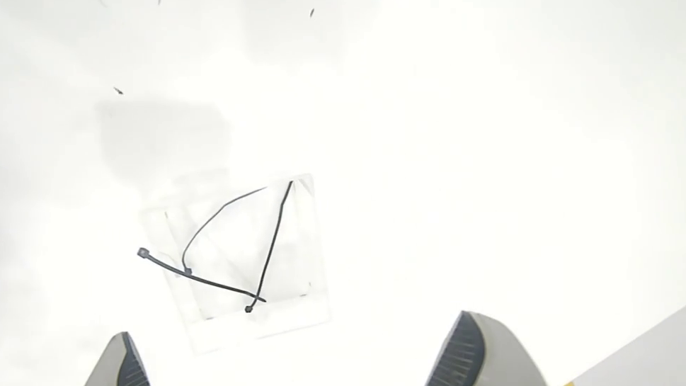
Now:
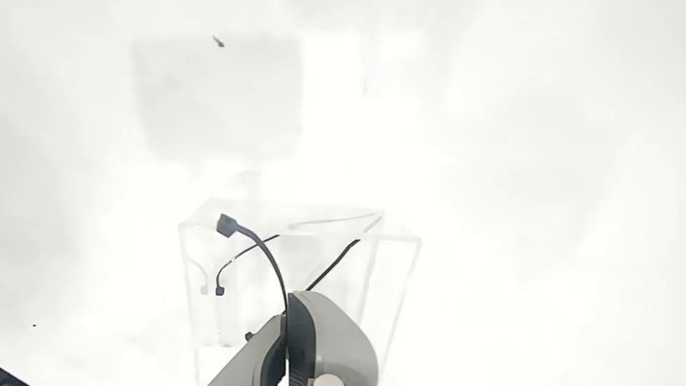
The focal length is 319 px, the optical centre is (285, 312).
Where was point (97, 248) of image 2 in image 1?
[36, 248]
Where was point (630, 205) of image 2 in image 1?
[431, 186]
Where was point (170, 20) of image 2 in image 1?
[84, 71]
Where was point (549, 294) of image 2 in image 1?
[399, 255]
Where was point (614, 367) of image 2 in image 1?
[460, 308]
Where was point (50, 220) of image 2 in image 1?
out of view
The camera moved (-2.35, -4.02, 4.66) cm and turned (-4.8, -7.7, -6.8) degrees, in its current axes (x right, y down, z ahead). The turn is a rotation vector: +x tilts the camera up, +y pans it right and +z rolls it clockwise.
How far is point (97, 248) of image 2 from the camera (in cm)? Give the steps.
Same point in image 1: (36, 248)
Lens distortion: small
Corrected for the turn = (36, 248) rotated by (4.8, 7.7, 6.8) degrees = (104, 202)
Disparity in y = 202 − 248 = -46 px
Pixels from centre = 202 − 312 = -110 px
Depth = (focal length × move down − pixels from centre × move ahead) ÷ disparity = (319 × (-4.02) − (-110) × 4.66) ÷ (-46) = (-1282.38 − (-512.6)) ÷ (-46) = -769.78 ÷ (-46) = 16.7 cm
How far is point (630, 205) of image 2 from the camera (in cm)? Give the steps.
Same point in image 1: (431, 186)
Lens distortion: small
Corrected for the turn = (431, 186) rotated by (4.8, 7.7, 6.8) degrees = (511, 166)
Disparity in x = 511 − 630 = -119 px
Pixels from centre = 511 − 285 = 226 px
Depth = (focal length × move right − pixels from centre × move ahead) ÷ disparity = (319 × (-2.35) − 226 × 4.66) ÷ (-119) = (-749.65 − 1053.16) ÷ (-119) = -1802.81 ÷ (-119) = 15.1 cm
